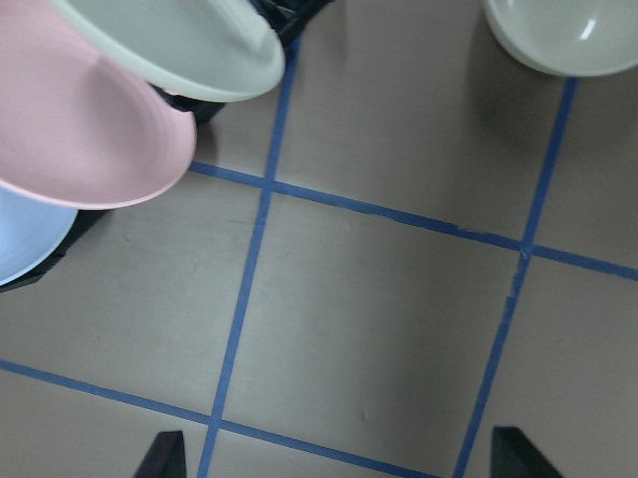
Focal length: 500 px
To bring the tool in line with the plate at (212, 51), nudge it left.
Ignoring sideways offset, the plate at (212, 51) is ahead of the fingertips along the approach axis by 8.8 inches.
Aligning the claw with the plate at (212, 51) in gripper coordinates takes 2.9 inches left and 7.4 inches up.
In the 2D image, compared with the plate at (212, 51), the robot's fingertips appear lower.
